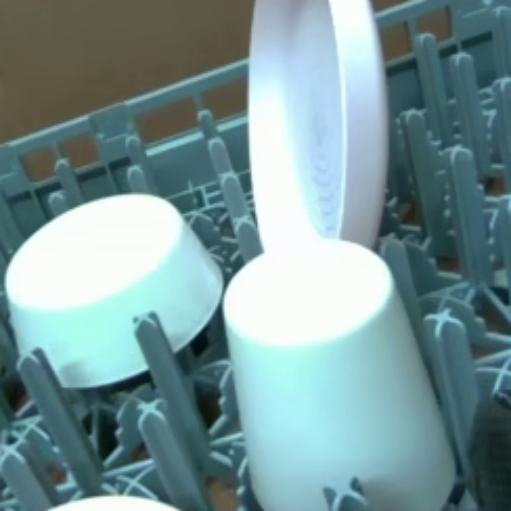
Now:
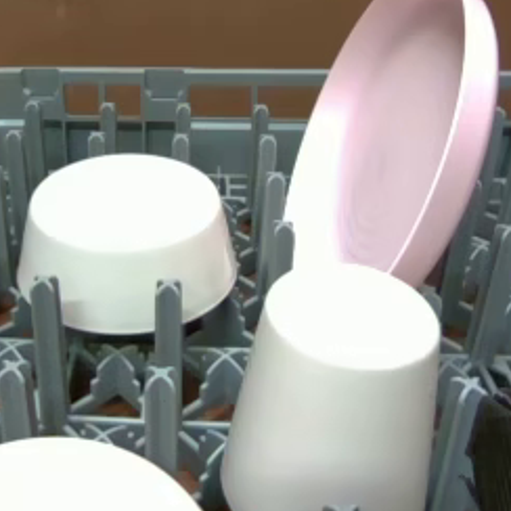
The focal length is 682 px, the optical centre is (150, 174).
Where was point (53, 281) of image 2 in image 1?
[37, 352]
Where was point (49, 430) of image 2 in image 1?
[88, 493]
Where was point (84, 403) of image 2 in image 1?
[116, 455]
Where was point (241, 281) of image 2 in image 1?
hidden
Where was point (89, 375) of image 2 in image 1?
[113, 427]
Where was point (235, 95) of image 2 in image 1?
[182, 109]
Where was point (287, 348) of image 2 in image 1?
[250, 344]
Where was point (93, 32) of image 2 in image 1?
[33, 97]
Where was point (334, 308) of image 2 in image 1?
[286, 291]
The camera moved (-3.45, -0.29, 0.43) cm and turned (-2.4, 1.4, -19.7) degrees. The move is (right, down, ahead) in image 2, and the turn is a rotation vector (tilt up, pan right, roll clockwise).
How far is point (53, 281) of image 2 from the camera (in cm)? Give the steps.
Match in image 1: (37, 352)
Lens distortion: small
With the camera's turn undone = (37, 352) rotated by (2.4, -1.4, 19.7) degrees = (-27, 272)
Parallax in x = -27 - 53 = -80 px
Pixels from centre = -27 - 150 = -177 px
Depth = (focal length · move right - pixels from centre · move ahead) / parallax = (682 · (-3.45) - (-177) · 0.43) / (-80) = (-2352.9 - (-76.11)) / (-80) = -2276.79 / (-80) = 28.5 cm
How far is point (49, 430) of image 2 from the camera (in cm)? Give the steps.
Match in image 1: (88, 493)
Lens distortion: small
With the camera's turn undone = (88, 493) rotated by (2.4, -1.4, 19.7) degrees = (-25, 419)
Parallax in x = -25 - 49 = -74 px
Pixels from centre = -25 - 150 = -175 px
Depth = (focal length · move right - pixels from centre · move ahead) / parallax = (682 · (-3.45) - (-175) · 0.43) / (-74) = (-2352.9 - (-75.25)) / (-74) = -2277.65 / (-74) = 30.8 cm
